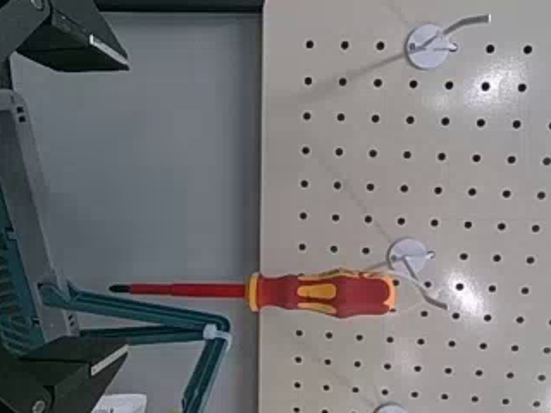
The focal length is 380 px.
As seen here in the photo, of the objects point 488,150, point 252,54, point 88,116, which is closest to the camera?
point 488,150

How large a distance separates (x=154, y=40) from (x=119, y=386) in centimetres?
37.9

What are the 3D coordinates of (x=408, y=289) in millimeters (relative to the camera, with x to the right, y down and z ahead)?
(123, 77, 332)

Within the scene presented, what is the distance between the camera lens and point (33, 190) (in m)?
0.228

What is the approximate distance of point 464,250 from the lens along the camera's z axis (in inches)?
12.46

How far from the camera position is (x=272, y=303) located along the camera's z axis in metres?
0.263

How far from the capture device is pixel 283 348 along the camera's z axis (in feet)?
1.197

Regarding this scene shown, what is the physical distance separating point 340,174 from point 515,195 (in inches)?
5.92

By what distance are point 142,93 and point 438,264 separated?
1.041ft

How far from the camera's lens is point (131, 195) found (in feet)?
1.278

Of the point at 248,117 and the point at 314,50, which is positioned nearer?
the point at 314,50

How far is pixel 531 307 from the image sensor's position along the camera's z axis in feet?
1.037

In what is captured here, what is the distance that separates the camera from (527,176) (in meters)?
0.296

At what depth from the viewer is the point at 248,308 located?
393 millimetres

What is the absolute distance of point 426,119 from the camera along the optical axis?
302 mm

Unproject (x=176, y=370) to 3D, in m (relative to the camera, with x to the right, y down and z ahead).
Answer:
(-0.110, 0.185, 0.426)

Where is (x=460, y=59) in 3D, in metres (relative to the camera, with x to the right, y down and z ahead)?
(0.149, -0.119, 0.288)

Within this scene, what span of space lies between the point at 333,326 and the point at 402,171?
15.9cm

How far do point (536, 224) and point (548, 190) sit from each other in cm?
3.1

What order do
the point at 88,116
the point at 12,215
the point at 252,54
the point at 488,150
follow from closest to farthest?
the point at 12,215, the point at 488,150, the point at 252,54, the point at 88,116

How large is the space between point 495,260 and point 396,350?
4.85 inches

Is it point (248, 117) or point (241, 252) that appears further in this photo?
point (241, 252)

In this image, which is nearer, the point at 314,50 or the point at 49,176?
the point at 314,50
